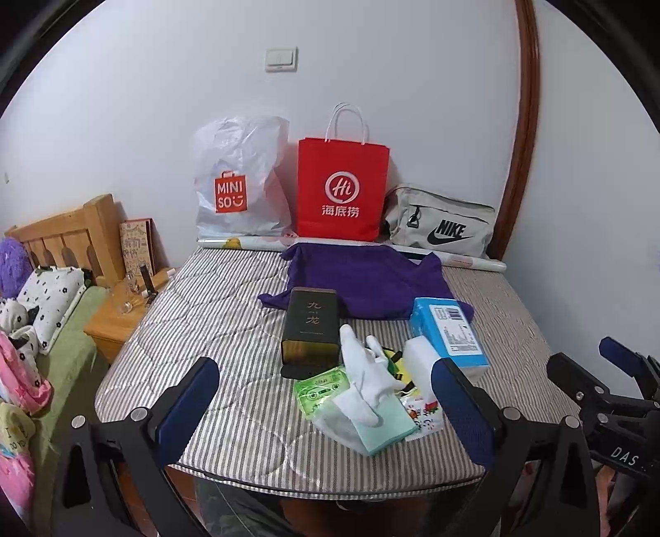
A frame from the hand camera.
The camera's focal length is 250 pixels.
I want to know how far pixel (306, 430) is from the camera.
[A] 0.194 metres
[B] 0.089 metres
[C] 0.132 metres
[D] 0.286 metres

D

How far into the scene is pixel (499, 248), counting from the camera?
[A] 0.779 metres
[B] 1.273 metres

A

Calculate the distance from pixel (388, 347) to pixel (499, 248).
[A] 0.699 metres
[B] 0.099 metres
[C] 0.365 metres
[D] 0.190 metres

A

Please estimate how far pixel (427, 367) lies from pixel (282, 403).
[A] 0.314 metres
[B] 0.122 metres
[C] 0.196 metres

C

